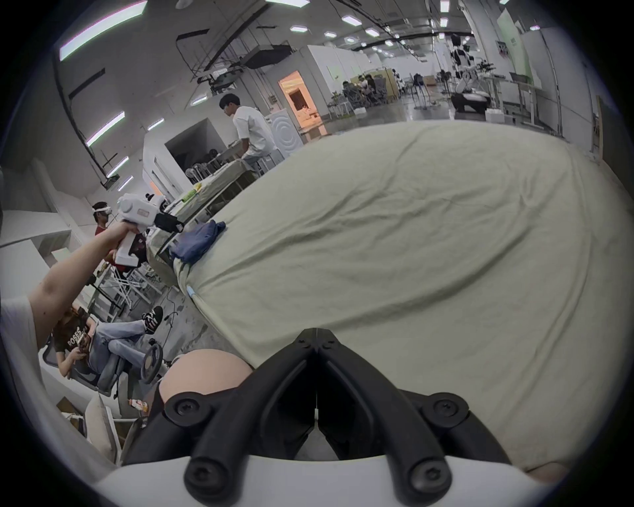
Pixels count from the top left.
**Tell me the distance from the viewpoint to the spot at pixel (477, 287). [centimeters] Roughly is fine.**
Close to 17cm.

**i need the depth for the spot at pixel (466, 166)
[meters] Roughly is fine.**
The camera is 0.32m from the spot at pixel (466, 166).

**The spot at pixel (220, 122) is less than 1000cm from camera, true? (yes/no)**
Yes

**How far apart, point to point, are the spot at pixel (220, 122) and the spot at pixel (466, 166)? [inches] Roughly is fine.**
Close to 312in.

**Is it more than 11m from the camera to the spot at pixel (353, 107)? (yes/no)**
No

